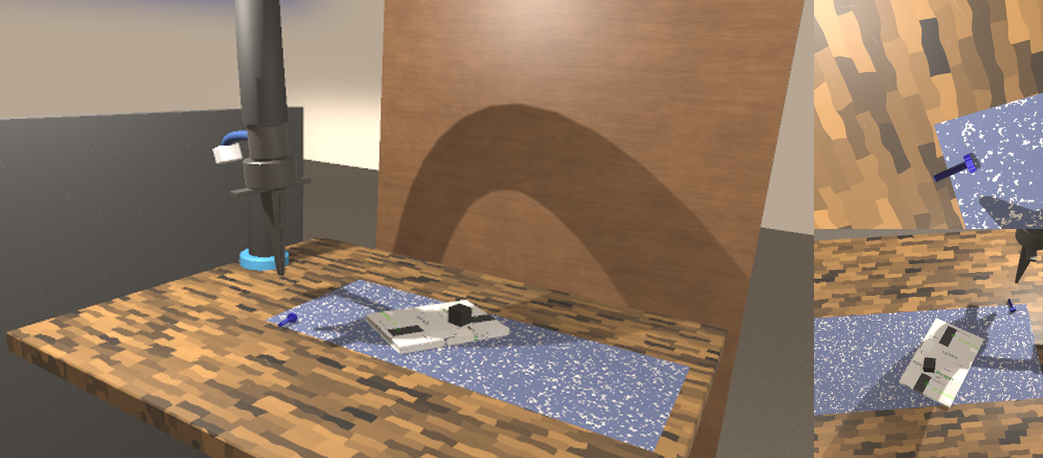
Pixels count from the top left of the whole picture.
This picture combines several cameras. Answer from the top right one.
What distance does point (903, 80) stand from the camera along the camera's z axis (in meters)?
0.224

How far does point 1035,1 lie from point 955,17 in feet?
0.189

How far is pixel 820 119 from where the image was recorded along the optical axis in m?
0.231

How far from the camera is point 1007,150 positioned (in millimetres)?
242

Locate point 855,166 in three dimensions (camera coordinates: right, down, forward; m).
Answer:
(-0.057, 0.041, 0.243)

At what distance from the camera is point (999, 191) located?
0.253 meters

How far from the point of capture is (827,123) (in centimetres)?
23.2

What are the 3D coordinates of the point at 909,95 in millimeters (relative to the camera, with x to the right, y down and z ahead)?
(-14, -14, 227)

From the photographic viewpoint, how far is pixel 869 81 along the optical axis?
0.732 ft

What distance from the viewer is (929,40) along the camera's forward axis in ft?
0.707

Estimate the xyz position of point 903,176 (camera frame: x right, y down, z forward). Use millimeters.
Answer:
(-20, 50, 247)

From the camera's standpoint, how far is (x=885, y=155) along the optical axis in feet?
0.790

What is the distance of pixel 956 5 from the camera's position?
20.9 centimetres
